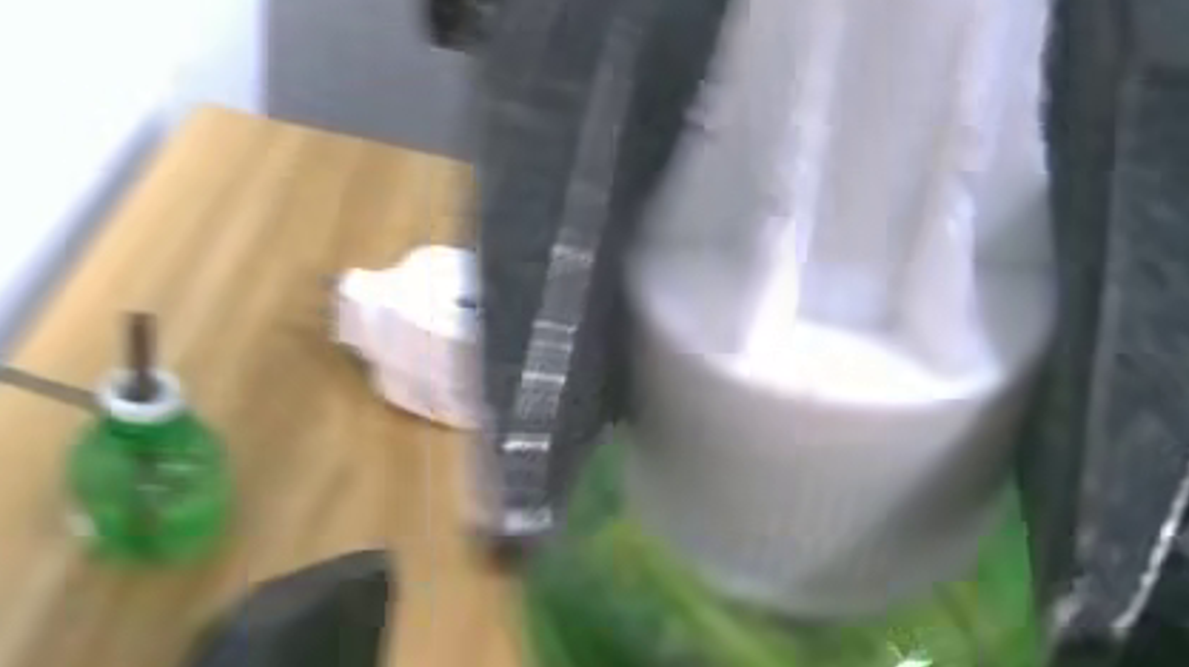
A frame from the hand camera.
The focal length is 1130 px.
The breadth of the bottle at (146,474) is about 3.7 cm.
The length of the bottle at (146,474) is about 7.1 cm.
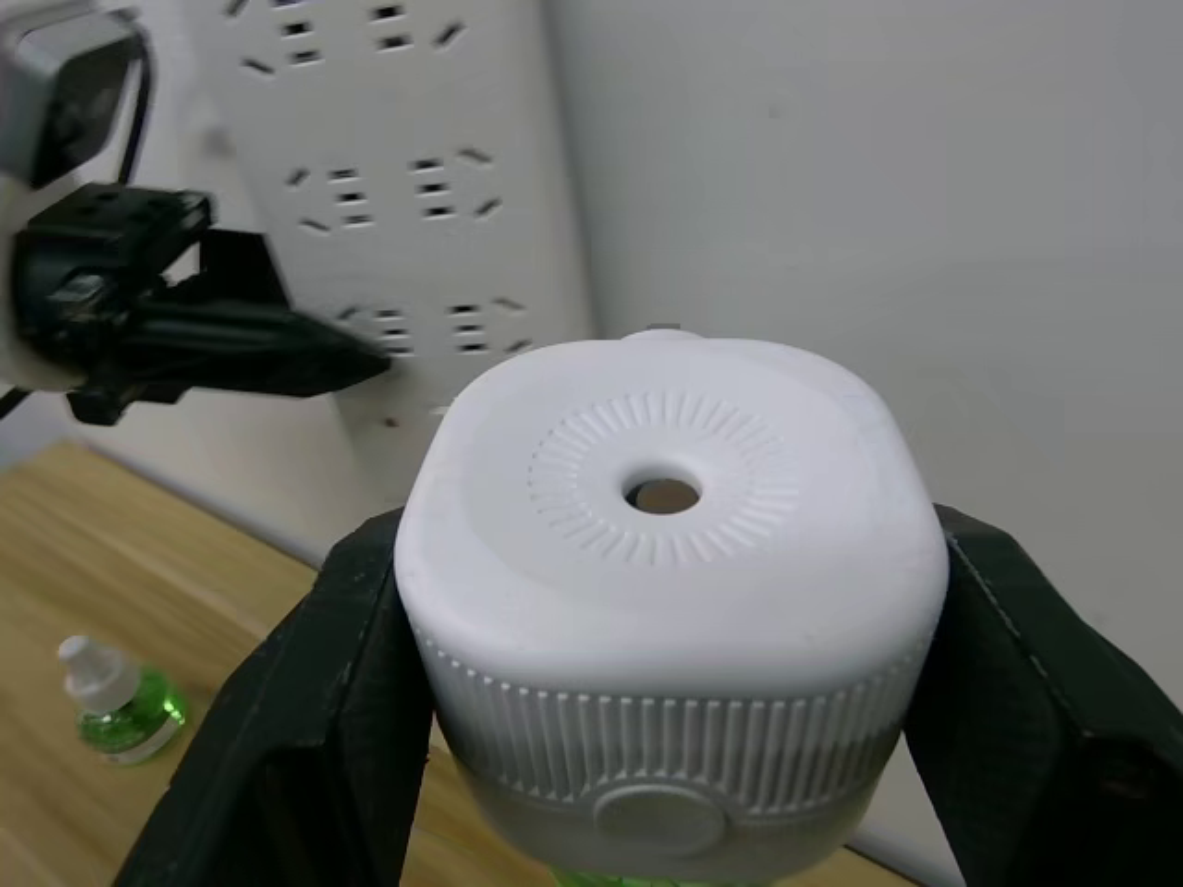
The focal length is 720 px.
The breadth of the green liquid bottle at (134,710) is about 4.3 cm.
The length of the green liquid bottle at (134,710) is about 6.7 cm.
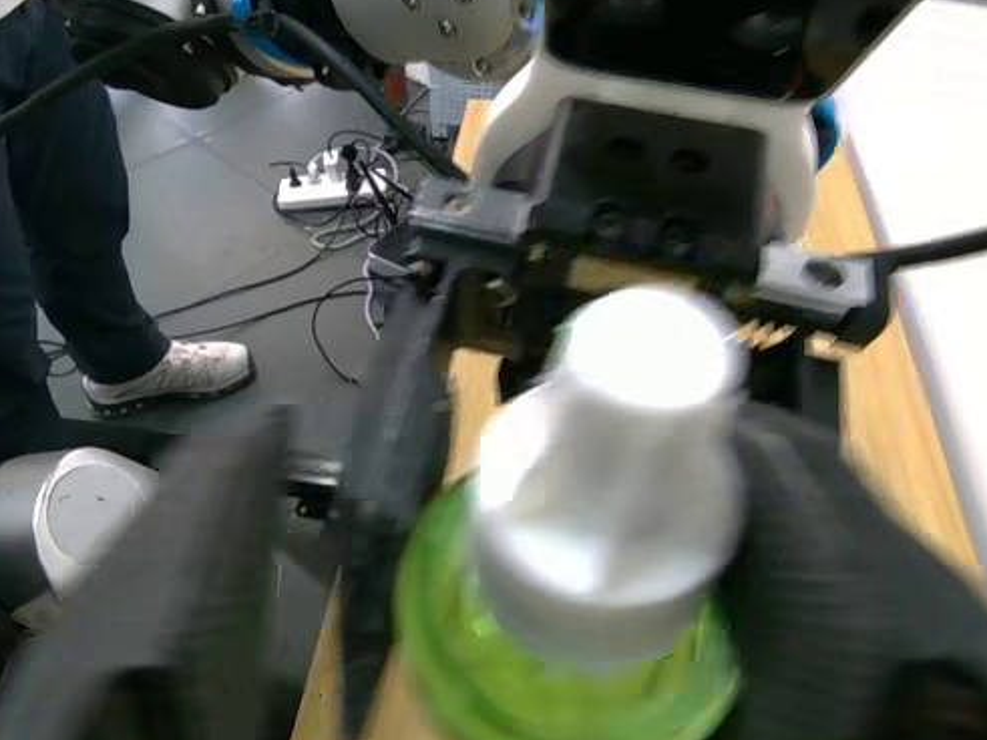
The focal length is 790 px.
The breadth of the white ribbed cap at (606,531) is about 2.6 cm.
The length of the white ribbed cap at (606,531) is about 3.8 cm.
